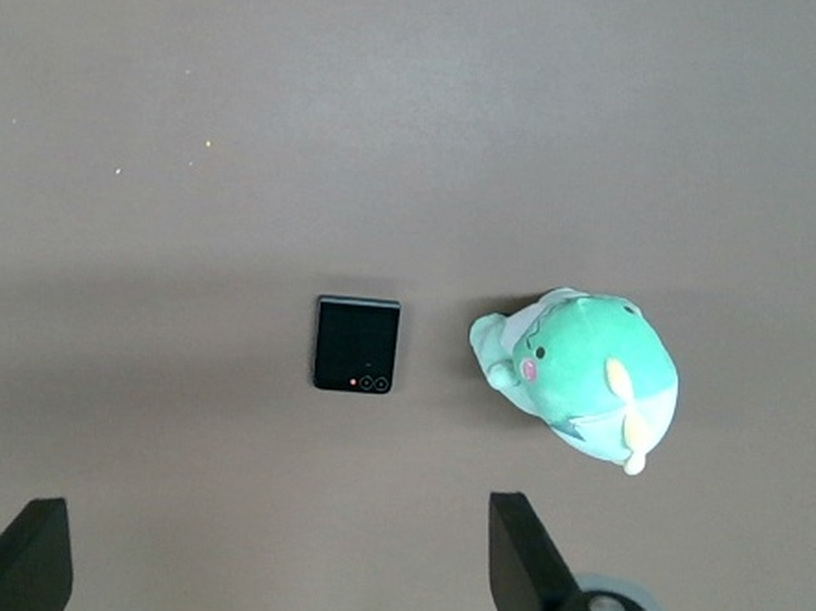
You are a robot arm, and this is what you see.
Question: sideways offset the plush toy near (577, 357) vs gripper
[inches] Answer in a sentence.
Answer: Relative to the jaws, the side-to-side position of the plush toy near (577, 357) is 7.0 inches right.

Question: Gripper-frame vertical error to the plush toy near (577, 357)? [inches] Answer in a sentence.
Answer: For the arm to point straight at the plush toy near (577, 357), its up/down shift in the gripper's frame is 1.8 inches down.

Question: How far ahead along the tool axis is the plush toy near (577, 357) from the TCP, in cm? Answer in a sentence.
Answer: In the pointing direction, the distance still to close between the jaws and the plush toy near (577, 357) is 29.5 centimetres.

